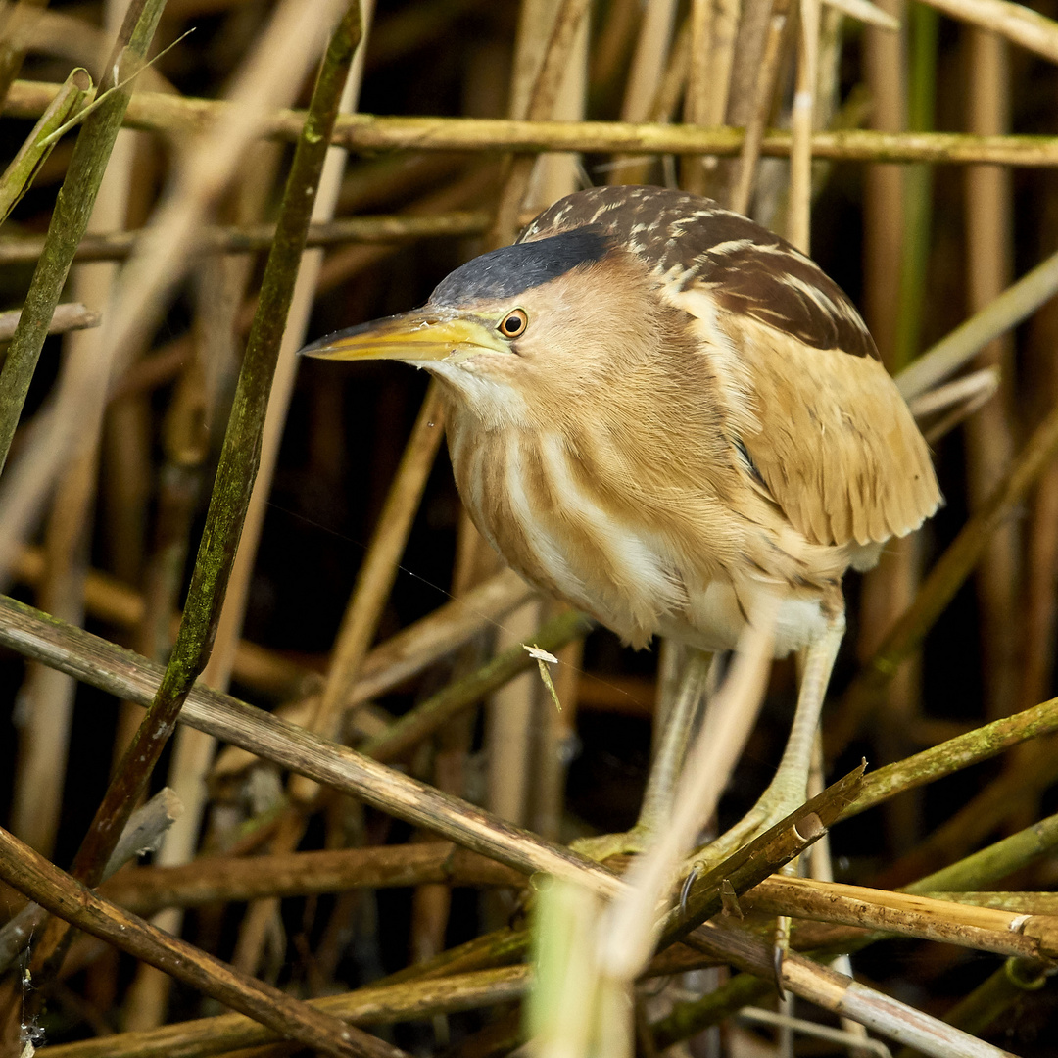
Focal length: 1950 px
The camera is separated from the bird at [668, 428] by 50 cm.
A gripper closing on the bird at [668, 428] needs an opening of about 11 cm.
